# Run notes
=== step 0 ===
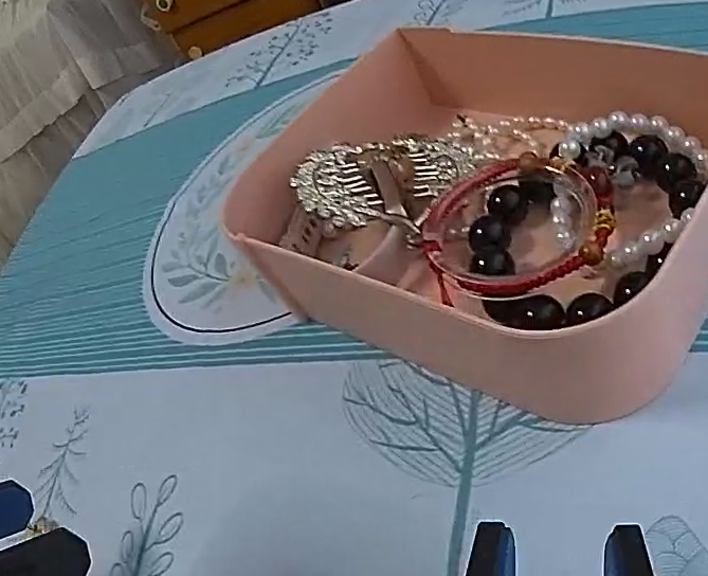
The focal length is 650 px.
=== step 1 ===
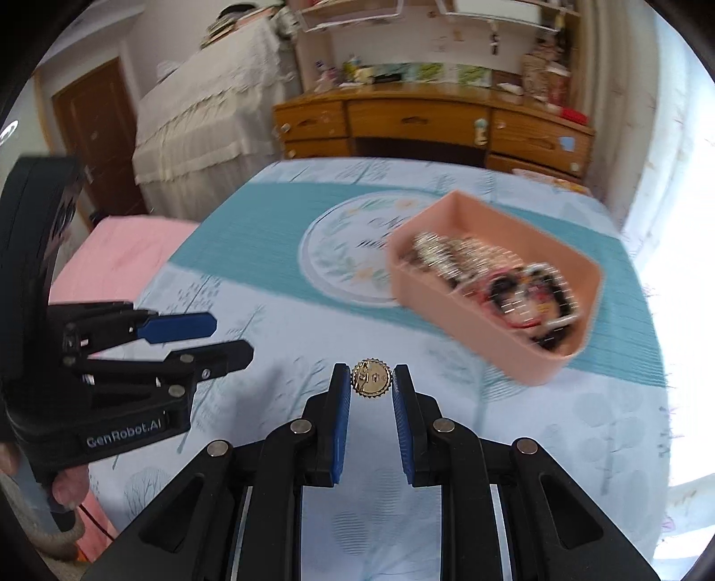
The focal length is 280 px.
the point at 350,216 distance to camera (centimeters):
33.1
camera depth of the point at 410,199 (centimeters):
34.4
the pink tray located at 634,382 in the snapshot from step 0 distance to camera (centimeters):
15.8
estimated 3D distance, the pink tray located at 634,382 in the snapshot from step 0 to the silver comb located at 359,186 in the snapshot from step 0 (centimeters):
12.8
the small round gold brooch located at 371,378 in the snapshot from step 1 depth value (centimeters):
11.8
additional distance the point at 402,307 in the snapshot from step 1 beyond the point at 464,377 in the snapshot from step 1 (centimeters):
4.6
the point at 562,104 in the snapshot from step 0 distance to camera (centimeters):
25.4
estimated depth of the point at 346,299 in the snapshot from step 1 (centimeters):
24.8
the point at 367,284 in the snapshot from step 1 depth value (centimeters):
25.5
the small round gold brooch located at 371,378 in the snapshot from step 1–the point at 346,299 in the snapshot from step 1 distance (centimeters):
13.7
